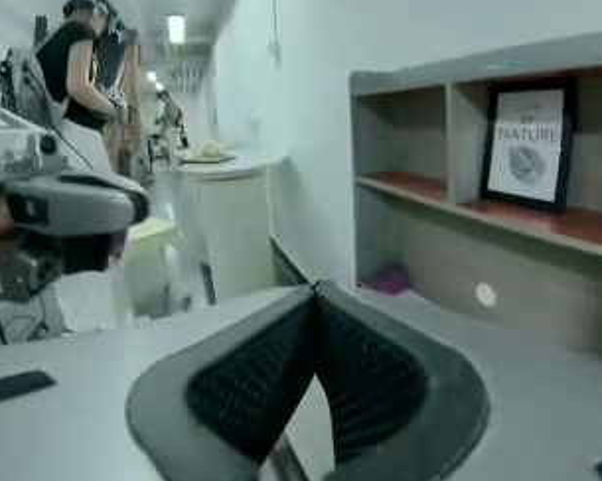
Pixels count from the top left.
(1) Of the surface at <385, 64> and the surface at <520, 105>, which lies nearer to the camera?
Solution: the surface at <520, 105>
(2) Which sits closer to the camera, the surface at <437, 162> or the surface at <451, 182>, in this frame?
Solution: the surface at <451, 182>
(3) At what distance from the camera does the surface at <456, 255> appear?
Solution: 65.7 cm
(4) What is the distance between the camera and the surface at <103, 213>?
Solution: 19.2 cm
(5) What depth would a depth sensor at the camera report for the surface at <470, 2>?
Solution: 39.9 cm
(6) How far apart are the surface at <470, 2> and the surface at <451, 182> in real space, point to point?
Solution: 36.6 cm
